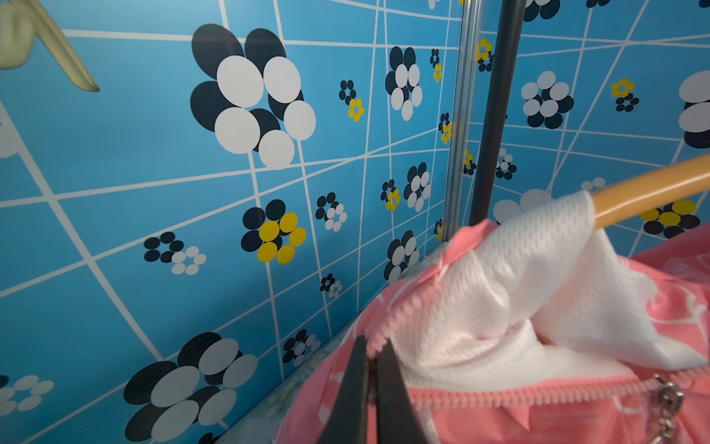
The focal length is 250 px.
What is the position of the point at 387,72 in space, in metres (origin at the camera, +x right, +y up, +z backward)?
(0.041, 0.253, -0.494)

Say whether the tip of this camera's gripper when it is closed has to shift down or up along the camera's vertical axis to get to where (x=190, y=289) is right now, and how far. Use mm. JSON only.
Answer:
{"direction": "down", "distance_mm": 57}

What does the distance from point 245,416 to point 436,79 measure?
29.94 inches

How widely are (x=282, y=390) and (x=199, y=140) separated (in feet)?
1.426

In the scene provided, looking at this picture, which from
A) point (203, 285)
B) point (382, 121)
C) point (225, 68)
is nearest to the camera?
point (225, 68)

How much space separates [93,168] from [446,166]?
29.05 inches

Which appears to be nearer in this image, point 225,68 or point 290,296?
point 225,68

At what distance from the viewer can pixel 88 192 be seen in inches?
10.14

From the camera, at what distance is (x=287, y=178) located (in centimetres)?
40.8

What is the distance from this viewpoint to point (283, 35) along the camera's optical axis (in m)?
0.345

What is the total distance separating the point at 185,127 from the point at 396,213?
47.5 centimetres

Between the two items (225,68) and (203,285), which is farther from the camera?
(203,285)

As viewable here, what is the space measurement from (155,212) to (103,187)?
0.165 feet

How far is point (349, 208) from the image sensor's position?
0.528 metres

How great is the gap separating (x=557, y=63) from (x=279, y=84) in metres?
0.572

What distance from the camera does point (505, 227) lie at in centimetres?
9.3

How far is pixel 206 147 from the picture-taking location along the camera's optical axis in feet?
1.046

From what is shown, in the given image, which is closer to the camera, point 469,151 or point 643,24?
point 643,24

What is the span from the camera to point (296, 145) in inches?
15.88

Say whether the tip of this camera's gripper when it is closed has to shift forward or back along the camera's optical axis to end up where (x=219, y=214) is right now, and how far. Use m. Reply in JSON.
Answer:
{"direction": "forward", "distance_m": 0.256}

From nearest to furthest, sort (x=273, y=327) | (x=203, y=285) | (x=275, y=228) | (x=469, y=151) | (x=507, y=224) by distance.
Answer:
1. (x=507, y=224)
2. (x=203, y=285)
3. (x=275, y=228)
4. (x=273, y=327)
5. (x=469, y=151)

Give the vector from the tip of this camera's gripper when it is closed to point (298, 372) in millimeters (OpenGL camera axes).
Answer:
(-138, -262, -411)

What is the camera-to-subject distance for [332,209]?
0.498 meters

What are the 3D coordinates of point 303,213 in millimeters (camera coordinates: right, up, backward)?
(-115, -7, -451)

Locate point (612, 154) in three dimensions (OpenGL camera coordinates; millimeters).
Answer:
(513, 105, -519)

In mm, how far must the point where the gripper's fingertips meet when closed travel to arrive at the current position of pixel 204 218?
332

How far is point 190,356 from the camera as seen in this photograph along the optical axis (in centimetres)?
37.9
